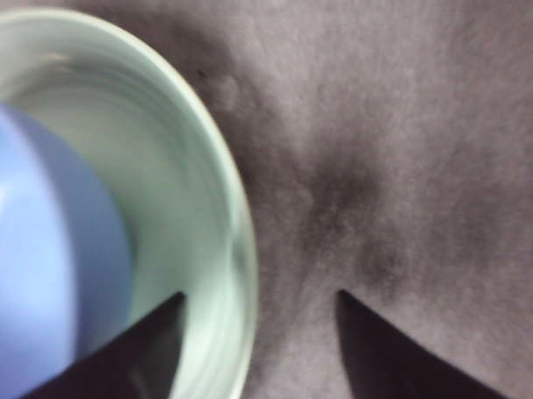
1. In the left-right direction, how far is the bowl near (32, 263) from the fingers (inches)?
left: 3.9 inches
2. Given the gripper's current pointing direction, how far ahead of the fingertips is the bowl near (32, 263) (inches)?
2.0 inches
